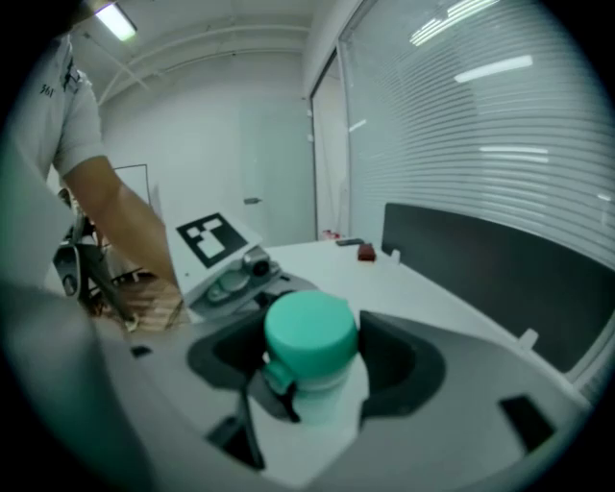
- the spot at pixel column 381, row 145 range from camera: 594 mm
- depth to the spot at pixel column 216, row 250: 115 mm
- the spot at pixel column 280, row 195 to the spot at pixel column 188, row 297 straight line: 1830 mm
